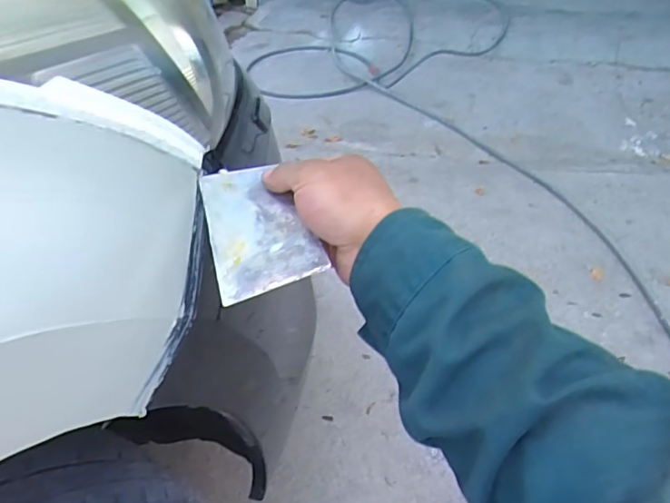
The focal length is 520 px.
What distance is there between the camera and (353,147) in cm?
176.3

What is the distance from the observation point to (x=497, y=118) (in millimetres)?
1901

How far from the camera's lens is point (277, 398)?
0.702m

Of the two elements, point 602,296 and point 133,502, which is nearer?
point 133,502

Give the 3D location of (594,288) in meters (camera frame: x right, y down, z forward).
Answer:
(0.589, 0.084, 1.189)

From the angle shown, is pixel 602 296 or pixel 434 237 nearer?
pixel 434 237

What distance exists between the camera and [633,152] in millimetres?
1658

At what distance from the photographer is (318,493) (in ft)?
2.930

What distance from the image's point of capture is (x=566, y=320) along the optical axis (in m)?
1.063

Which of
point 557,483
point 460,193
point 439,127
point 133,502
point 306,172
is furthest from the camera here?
point 439,127

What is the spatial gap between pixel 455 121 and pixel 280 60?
2.992ft

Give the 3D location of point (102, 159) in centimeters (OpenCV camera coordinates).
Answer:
(-15.5, -6.1, 34.8)

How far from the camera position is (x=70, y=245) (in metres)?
0.318

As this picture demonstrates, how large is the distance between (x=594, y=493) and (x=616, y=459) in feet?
0.059

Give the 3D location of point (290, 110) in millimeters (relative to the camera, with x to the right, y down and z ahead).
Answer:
(-173, -544, 2018)

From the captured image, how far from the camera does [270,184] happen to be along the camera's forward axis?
394 millimetres

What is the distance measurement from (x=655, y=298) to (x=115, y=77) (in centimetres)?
119.7

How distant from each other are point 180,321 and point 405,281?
0.160m

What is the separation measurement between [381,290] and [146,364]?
15.9 cm

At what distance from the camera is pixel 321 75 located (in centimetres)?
223.5

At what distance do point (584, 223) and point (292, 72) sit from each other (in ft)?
4.556

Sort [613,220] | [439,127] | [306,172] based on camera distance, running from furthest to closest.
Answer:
[439,127]
[613,220]
[306,172]

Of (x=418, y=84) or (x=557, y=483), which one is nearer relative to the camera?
(x=557, y=483)
